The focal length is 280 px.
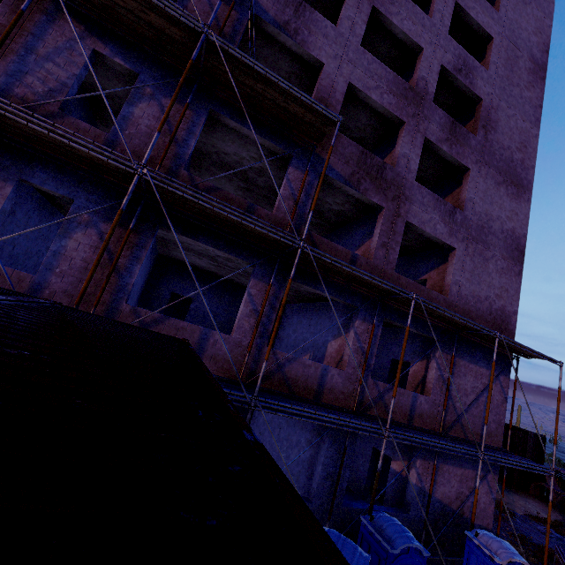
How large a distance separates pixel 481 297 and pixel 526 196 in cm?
656

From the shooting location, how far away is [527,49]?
15.8 m

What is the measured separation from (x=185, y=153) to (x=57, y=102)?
3115 millimetres

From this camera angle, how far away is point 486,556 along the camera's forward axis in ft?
24.6

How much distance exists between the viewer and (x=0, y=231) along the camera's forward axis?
345 inches

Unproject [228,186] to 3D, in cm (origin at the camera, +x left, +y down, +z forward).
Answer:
(266, -470, 1385)

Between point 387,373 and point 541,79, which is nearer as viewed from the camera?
point 387,373

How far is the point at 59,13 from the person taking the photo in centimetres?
723

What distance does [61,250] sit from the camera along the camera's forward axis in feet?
22.2

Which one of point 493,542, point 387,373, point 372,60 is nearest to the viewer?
point 493,542

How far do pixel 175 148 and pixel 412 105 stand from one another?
10.0 meters

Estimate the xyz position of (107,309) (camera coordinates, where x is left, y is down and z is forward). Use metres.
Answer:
(4.36, 0.67, 7.02)

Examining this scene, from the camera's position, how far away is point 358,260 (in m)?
10.1

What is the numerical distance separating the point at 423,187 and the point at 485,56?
10.4 meters

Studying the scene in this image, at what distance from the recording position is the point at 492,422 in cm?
1187

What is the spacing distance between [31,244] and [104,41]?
7618mm

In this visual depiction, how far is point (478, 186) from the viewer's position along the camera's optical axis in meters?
13.0

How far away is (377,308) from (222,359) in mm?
5498

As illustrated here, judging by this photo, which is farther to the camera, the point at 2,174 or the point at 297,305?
the point at 297,305

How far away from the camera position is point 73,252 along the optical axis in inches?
271

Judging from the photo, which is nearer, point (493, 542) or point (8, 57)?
point (8, 57)

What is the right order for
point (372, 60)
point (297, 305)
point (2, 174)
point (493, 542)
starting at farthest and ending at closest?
point (297, 305) > point (372, 60) > point (493, 542) > point (2, 174)

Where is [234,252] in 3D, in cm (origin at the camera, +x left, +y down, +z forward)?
(143, -88, 838)
